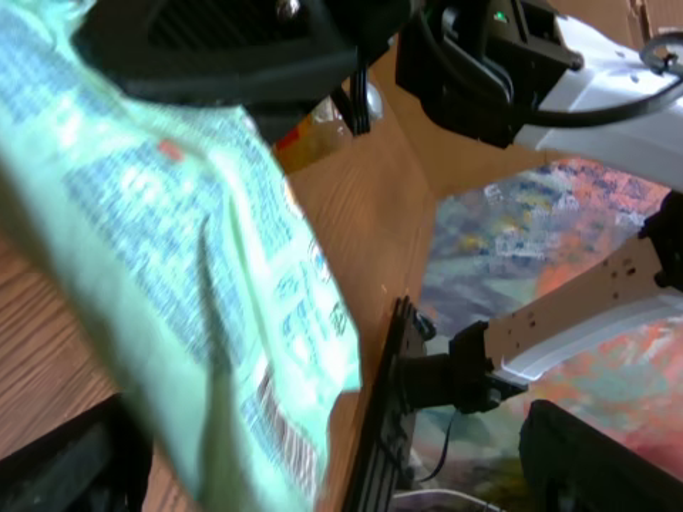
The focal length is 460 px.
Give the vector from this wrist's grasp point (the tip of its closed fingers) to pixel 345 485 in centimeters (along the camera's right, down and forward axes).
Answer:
(0.6, 20.2, 37.7)

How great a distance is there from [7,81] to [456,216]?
1.043 meters

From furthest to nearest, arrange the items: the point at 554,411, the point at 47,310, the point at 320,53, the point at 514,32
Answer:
the point at 47,310 → the point at 514,32 → the point at 320,53 → the point at 554,411

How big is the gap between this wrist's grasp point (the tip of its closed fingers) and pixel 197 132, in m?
0.066

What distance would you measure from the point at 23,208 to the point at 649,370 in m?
1.377

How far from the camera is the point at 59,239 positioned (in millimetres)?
64

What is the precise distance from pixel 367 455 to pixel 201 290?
18.69 inches

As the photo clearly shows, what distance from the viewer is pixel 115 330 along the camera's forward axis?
0.067m

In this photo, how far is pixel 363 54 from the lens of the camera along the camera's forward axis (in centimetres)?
13.5

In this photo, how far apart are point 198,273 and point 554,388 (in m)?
1.371

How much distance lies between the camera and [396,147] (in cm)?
90.0

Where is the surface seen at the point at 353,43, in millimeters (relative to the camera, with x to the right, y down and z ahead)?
(3, -60, 131)

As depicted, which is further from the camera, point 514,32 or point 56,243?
point 514,32

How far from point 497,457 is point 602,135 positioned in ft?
4.718

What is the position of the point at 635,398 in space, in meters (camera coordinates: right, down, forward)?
(0.763, 0.372, 1.207)

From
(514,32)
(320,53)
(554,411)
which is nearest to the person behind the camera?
(554,411)

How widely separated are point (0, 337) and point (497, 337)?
427 millimetres

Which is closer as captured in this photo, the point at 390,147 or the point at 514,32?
the point at 514,32

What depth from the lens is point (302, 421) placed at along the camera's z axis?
8.4 cm

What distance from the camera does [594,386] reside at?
3.977 feet

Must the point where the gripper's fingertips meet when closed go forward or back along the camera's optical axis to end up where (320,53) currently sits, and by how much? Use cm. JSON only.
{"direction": "forward", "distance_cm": 2.9}

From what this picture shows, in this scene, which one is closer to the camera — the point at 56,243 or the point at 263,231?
the point at 56,243

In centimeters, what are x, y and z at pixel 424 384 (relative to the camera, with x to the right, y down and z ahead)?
(9.8, 15.3, 55.0)

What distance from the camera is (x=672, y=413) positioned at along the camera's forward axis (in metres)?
1.206

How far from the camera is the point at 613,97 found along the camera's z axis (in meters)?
0.237

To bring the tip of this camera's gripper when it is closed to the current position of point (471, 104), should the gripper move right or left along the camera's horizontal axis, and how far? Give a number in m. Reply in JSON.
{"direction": "right", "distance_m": 0.066}

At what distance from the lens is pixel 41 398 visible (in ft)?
0.837
